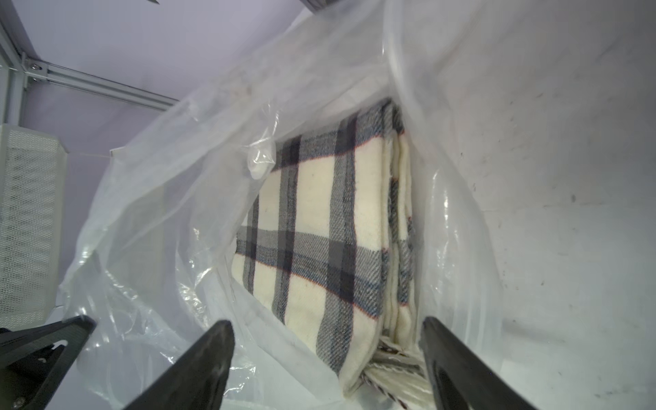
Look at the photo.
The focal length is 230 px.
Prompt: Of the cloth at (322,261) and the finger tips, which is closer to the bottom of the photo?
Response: the finger tips

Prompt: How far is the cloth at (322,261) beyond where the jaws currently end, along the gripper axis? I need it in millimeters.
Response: 137

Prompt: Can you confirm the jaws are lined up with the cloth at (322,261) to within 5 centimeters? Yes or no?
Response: no

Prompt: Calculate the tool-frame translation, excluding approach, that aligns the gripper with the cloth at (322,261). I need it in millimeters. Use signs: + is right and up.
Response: (-3, -80)

